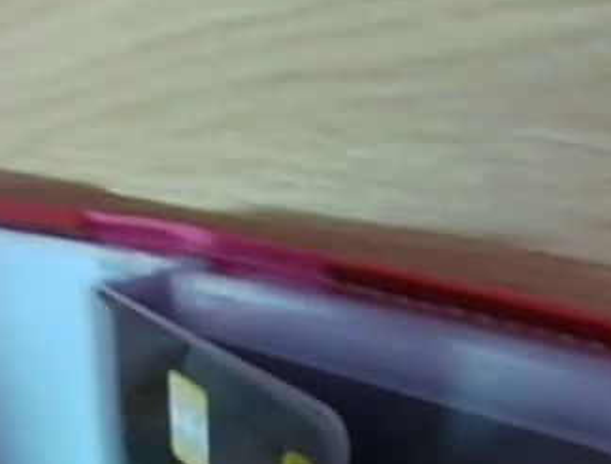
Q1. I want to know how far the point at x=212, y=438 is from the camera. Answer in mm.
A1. 88 millimeters.

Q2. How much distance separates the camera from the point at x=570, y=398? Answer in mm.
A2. 66 millimeters.

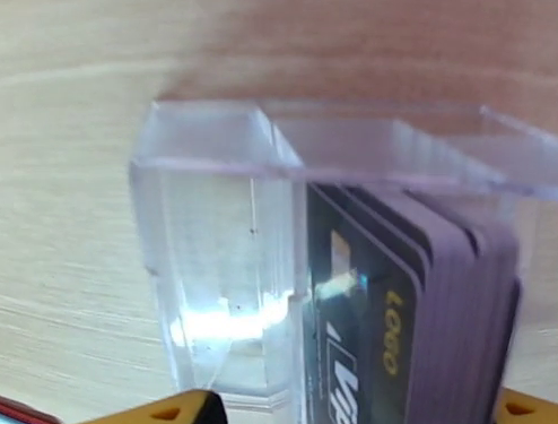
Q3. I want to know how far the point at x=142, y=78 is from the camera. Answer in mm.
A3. 126 millimeters.

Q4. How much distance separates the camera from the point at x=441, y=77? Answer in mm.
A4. 113 millimeters.

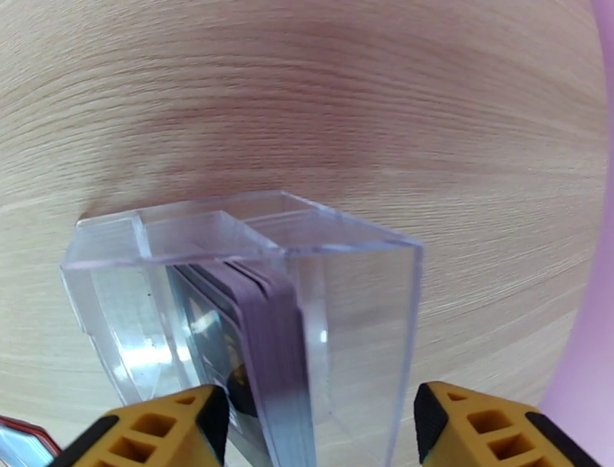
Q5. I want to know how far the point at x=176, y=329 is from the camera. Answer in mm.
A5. 129 millimeters.

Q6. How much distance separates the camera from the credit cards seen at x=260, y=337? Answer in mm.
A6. 71 millimeters.

